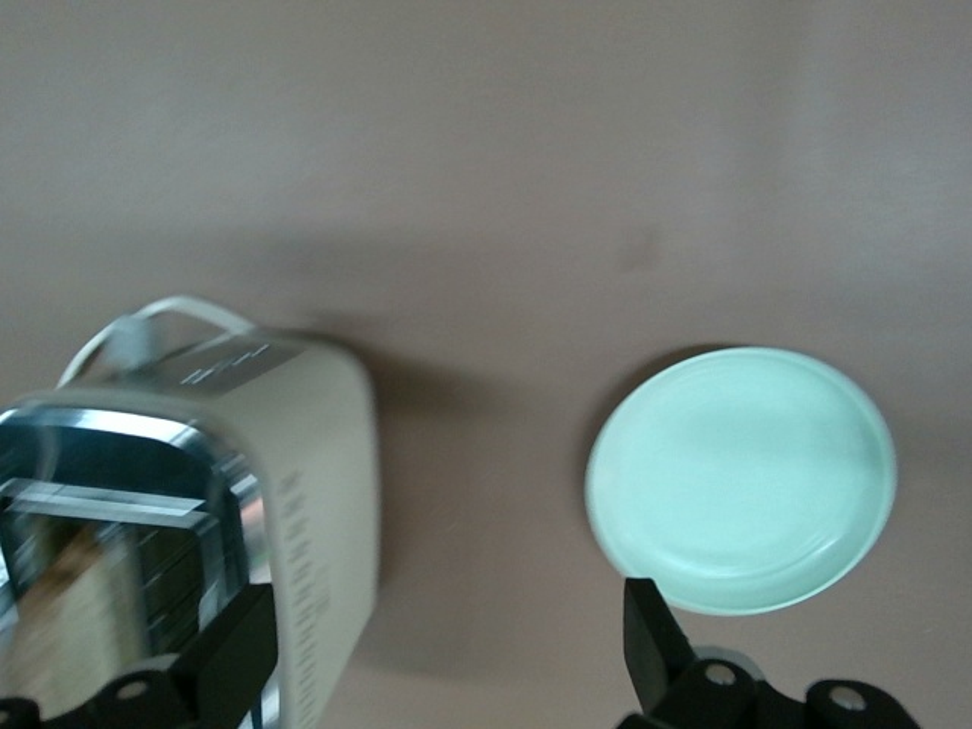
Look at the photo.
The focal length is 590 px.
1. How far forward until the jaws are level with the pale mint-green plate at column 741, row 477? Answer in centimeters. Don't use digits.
Twenty-five centimetres.
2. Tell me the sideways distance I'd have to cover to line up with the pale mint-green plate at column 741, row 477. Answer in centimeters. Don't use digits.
Right nineteen centimetres.
